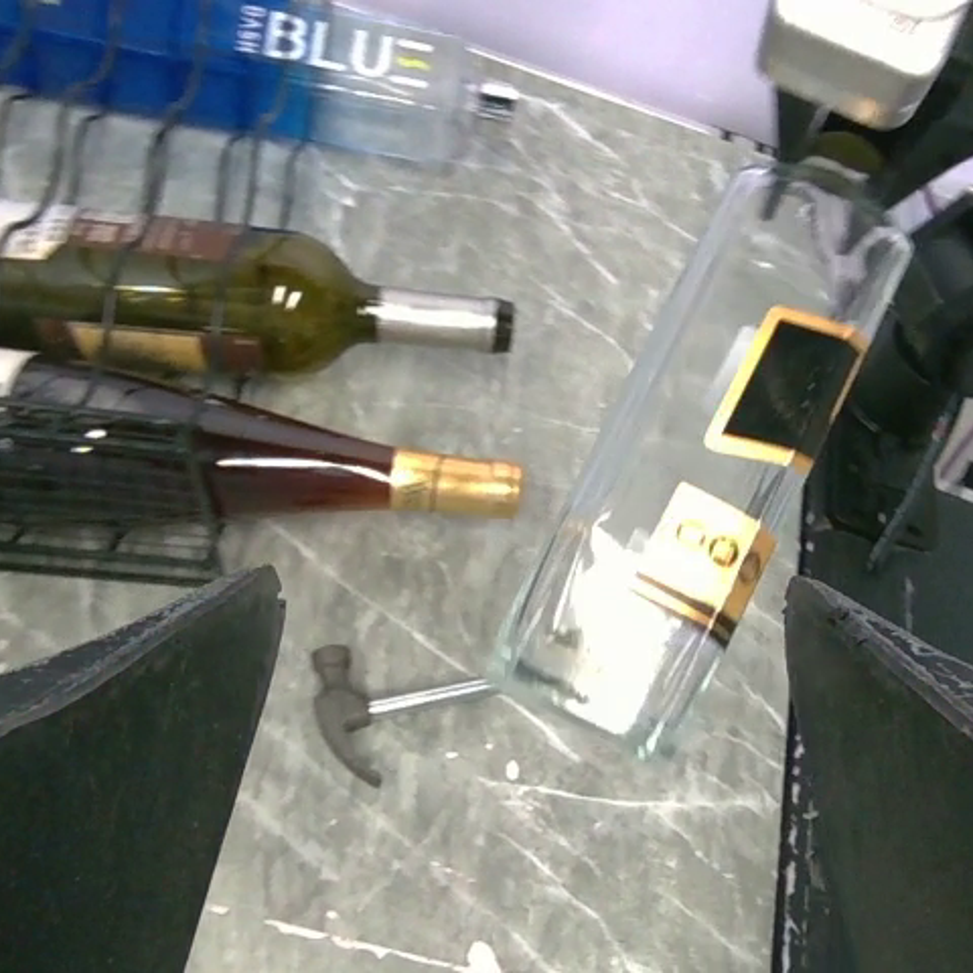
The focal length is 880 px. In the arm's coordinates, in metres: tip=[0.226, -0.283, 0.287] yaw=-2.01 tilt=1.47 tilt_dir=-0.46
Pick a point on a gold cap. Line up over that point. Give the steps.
Gold cap: pixel (444, 485)
Spot straight below the gripper: (415, 871)
Error right in the picture: about -0.006 m (measured in the arm's xy plane; from this camera angle, the point appears right of the landing spot)
Error up in the picture: about 0.159 m
Picture right, in the arm's axes = (cos(yaw), sin(yaw)) = (cos(-2.01), sin(-2.01)) = (-0.425, -0.905)
Picture up, in the arm's axes = (-sin(yaw), cos(yaw)) = (0.905, -0.425)
Move = error right * picture right + error up * picture up = -0.006 * (-0.425, -0.905) + 0.159 * (0.905, -0.425) = (0.146, -0.062) m
Target = tip + move = (0.226, -0.283) + (0.146, -0.062) = (0.372, -0.345) m
Length of the move = sqrt(0.146^2 + (-0.062)^2) = 0.159 m
Lined up before moving (within 0.02 m)? 0.159 >= 0.02, so no
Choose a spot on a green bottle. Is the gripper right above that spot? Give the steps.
Green bottle: pixel (307, 313)
Spot straight below the gripper: (415, 871)
Error right in the picture: about -0.081 m
Error up in the picture: about 0.236 m
Picture right, in the arm's axes = (cos(yaw), sin(yaw)) = (cos(-2.01), sin(-2.01)) = (-0.425, -0.905)
Picture up, in the arm's axes = (-sin(yaw), cos(yaw)) = (0.905, -0.425)
Move = error right * picture right + error up * picture up = -0.081 * (-0.425, -0.905) + 0.236 * (0.905, -0.425) = (0.248, -0.027) m
Target = tip + move = (0.226, -0.283) + (0.248, -0.027) = (0.474, -0.310) m
Length of the move = sqrt(0.248^2 + (-0.027)^2) = 0.249 m
Lined up (within 0.02 m)? 0.249 >= 0.02, so no
